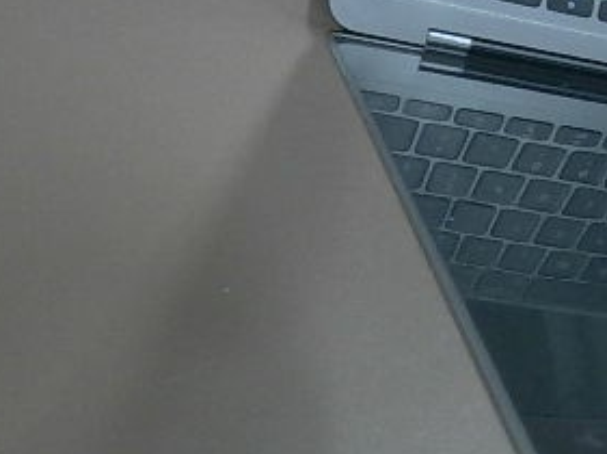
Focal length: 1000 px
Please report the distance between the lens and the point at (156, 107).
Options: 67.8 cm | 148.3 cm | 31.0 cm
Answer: 31.0 cm
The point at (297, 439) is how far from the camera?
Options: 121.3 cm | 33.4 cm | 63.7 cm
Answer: 33.4 cm
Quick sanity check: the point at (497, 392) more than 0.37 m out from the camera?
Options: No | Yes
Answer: No
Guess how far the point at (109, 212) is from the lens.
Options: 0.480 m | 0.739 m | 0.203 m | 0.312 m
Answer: 0.312 m
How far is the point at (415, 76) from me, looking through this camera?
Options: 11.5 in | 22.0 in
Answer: 11.5 in
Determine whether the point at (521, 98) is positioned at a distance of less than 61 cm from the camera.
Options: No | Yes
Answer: Yes
